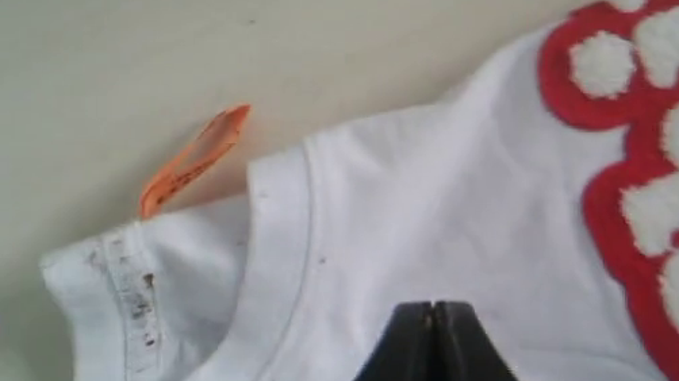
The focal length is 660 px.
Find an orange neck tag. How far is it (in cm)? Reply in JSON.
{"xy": [219, 135], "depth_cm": 23.0}
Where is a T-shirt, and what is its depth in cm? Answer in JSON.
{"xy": [635, 191], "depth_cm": 22.6}
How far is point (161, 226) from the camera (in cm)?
21.6
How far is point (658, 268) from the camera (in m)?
0.219
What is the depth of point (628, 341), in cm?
21.3
